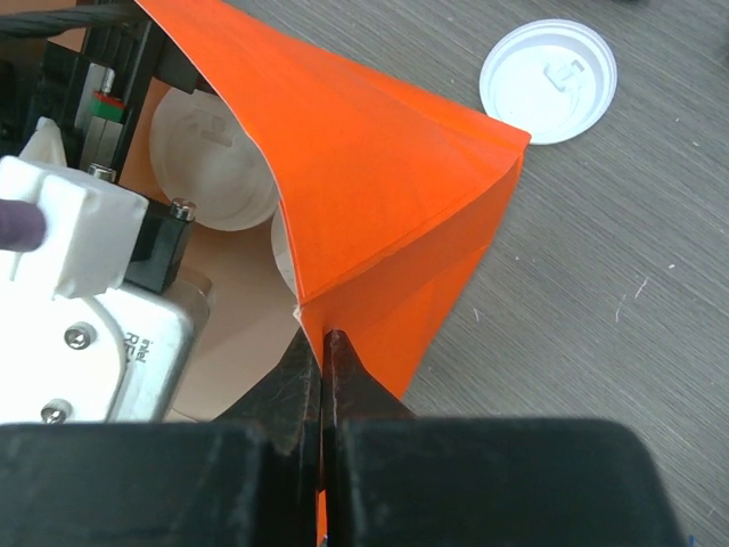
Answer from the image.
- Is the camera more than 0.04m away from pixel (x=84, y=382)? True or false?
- true
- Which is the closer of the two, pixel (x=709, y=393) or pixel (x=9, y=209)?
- pixel (x=9, y=209)
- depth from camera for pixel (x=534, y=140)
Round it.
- 0.37m
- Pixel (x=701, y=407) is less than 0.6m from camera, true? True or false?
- true
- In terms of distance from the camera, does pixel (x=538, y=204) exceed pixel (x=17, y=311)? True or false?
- true
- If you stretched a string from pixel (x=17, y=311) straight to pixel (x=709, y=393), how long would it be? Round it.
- 0.39m
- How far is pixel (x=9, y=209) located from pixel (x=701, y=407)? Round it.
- 0.40m
